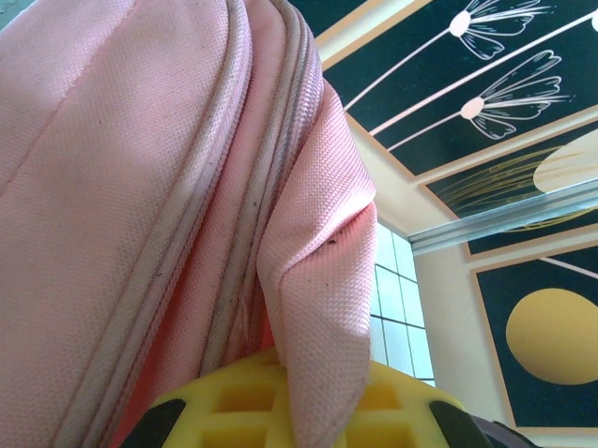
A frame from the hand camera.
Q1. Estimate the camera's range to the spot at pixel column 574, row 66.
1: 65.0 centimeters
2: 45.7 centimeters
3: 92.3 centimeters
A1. 2

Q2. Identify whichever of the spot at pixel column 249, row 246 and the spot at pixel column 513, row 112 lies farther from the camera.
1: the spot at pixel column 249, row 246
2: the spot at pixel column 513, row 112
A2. 2

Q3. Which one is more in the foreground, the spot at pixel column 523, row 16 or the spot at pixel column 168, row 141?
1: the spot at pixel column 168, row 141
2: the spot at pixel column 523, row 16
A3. 1

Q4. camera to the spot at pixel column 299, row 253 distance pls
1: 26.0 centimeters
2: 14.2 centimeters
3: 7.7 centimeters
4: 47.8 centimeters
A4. 3

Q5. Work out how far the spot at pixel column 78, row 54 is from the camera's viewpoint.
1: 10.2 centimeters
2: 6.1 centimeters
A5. 1

